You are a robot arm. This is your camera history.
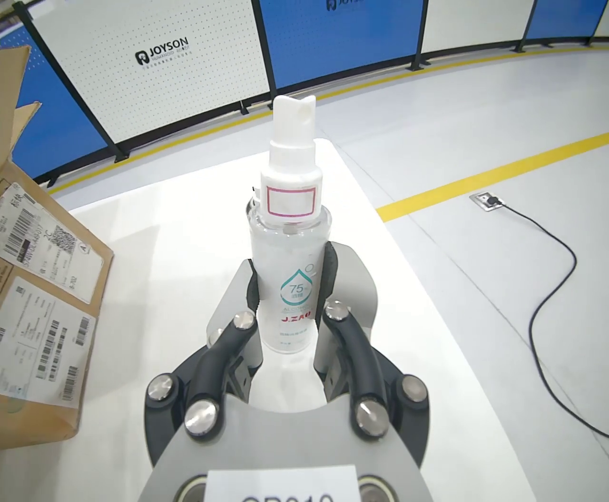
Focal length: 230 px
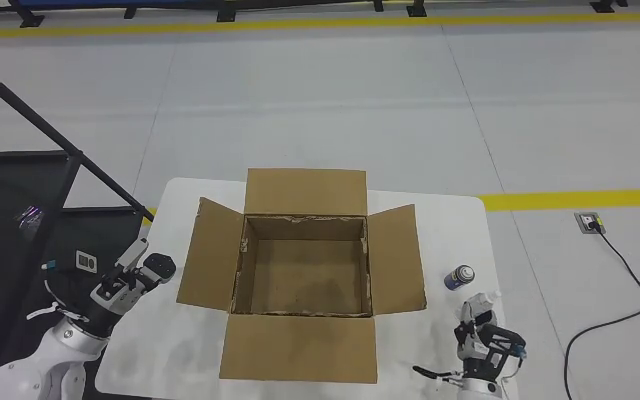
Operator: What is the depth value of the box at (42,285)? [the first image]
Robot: 8.7 in.
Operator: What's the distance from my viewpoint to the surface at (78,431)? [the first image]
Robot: 7.9 in.
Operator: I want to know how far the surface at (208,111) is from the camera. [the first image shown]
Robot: 77.3 in.
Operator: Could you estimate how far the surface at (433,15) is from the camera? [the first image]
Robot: 71.8 in.
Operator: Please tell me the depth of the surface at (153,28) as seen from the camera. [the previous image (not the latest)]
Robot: 56.8 in.
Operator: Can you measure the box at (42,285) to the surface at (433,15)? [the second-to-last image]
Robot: 119.7 in.
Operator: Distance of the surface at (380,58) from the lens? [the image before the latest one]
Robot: 79.1 in.
